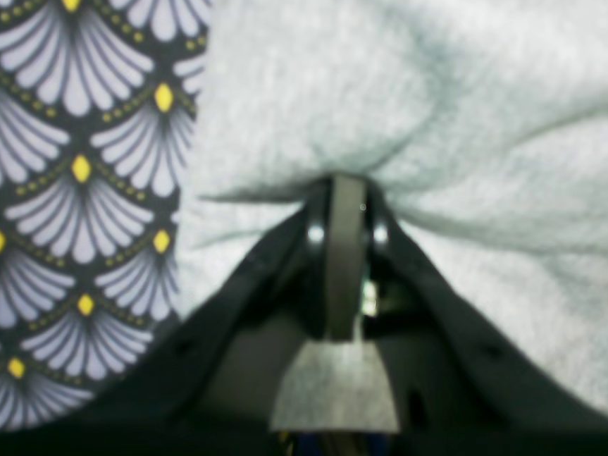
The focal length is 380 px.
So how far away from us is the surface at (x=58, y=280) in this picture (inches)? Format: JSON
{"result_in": 4.5}
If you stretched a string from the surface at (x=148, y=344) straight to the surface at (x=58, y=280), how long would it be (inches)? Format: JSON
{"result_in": 1.3}
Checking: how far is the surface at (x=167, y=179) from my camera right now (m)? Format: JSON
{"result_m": 0.110}
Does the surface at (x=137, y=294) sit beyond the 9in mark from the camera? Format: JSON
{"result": false}
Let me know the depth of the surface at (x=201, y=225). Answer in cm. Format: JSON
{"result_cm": 10.7}
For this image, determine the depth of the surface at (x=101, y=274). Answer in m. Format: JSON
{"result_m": 0.116}
